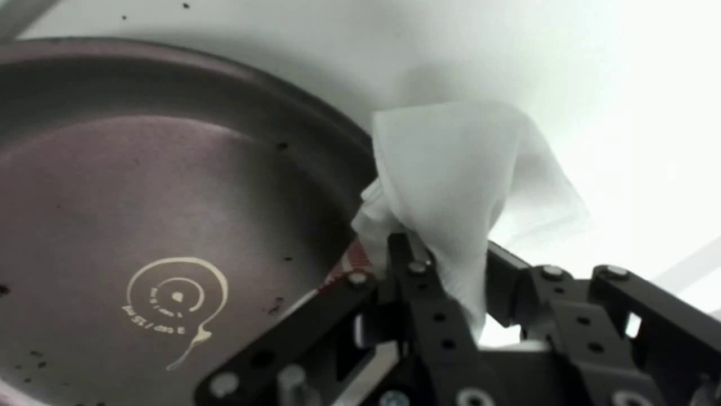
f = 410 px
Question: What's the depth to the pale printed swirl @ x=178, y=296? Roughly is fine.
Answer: Looks like 25 cm.

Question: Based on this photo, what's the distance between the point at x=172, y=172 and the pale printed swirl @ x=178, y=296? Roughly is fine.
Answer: ~8 cm

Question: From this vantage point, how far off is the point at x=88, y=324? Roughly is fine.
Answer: Estimated at 25 cm.

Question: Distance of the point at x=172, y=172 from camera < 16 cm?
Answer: No.

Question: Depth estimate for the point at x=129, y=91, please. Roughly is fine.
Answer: The depth is 19 cm.

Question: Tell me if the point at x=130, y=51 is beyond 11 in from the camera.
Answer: No.

